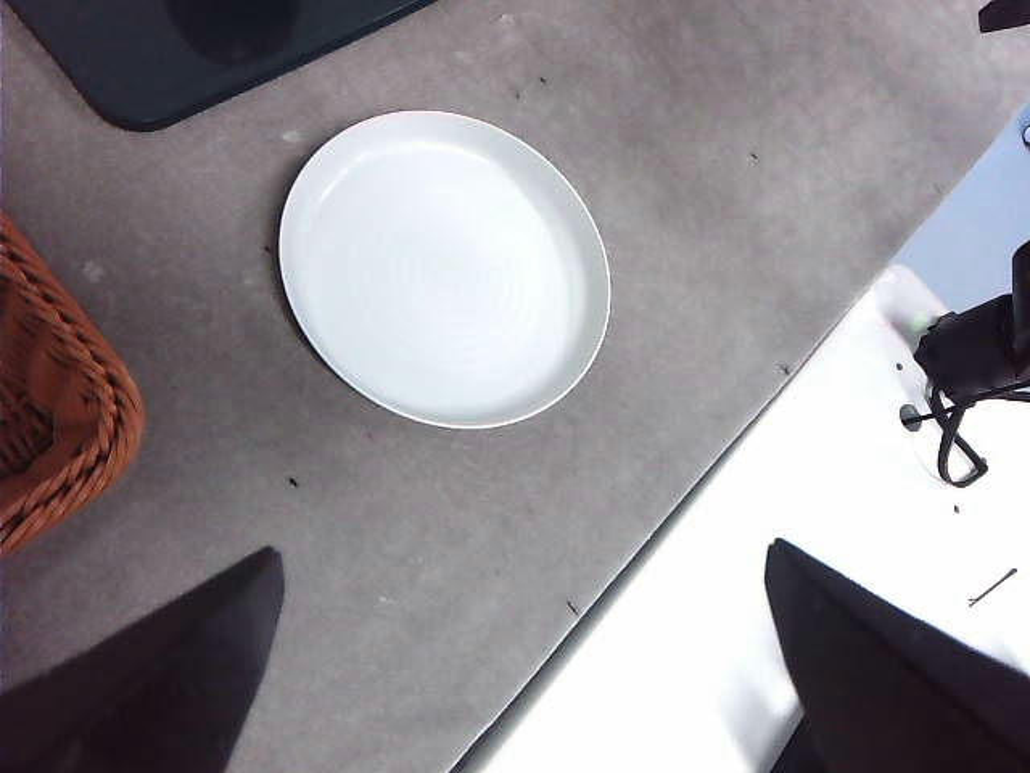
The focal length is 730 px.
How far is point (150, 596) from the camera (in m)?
0.32
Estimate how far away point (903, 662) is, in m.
0.08
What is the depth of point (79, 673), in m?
0.08
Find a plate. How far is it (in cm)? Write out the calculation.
Pixel: (446, 266)
Endpoints: (321, 146), (567, 392)
Span in pixels = √((567 − 321)² + (392 − 146)²) = 348 px
Physical span ≈ 18.9 cm
Distance = focal length × physical span ÷ span in pixels = 730 × 18.9 ÷ 348 = 39.6 cm
